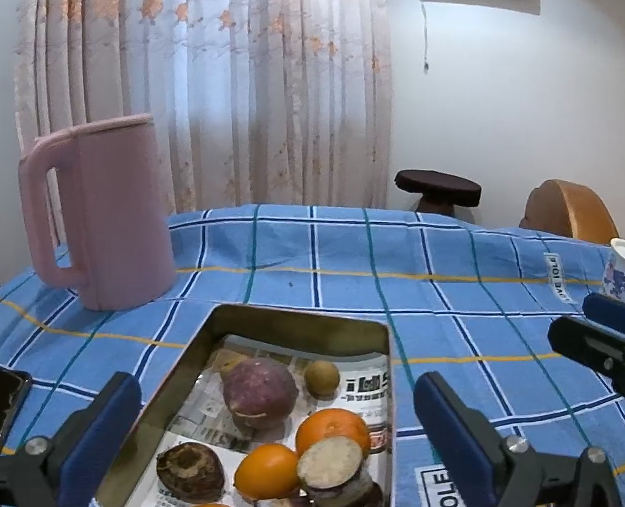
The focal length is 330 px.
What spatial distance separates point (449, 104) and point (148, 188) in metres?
2.515

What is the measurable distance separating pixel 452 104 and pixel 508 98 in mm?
458

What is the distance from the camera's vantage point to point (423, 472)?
17.4 cm

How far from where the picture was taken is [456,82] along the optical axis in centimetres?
211.8

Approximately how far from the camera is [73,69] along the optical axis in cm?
61.0

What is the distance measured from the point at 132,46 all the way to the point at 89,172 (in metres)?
0.826

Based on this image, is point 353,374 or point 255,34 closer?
point 353,374

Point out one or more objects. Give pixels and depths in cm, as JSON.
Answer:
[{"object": "fruit tin", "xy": [156, 430], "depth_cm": 17.7}]

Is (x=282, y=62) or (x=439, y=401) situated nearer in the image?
(x=439, y=401)

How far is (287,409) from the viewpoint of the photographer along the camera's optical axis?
0.195m

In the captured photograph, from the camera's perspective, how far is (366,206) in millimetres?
2327

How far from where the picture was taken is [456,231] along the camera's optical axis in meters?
0.443

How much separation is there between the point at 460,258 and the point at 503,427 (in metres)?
0.266

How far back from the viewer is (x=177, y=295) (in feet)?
1.179

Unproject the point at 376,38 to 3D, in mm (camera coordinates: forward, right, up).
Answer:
(2004, 502, 1570)

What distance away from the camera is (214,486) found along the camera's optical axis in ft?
0.482

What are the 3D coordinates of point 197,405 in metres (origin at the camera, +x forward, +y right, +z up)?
(0.218, -0.084, -0.114)

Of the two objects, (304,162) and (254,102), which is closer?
(254,102)
